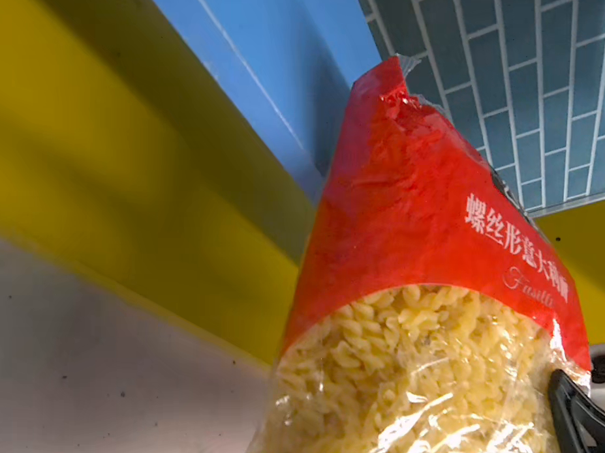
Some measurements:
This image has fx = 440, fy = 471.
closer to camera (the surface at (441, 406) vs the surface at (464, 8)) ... the surface at (441, 406)
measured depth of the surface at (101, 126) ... 28.6 cm
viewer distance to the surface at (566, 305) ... 16.4 cm
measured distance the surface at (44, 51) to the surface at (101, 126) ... 3.7 cm
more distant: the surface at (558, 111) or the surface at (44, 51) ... the surface at (558, 111)
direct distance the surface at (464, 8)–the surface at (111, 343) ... 44.4 cm
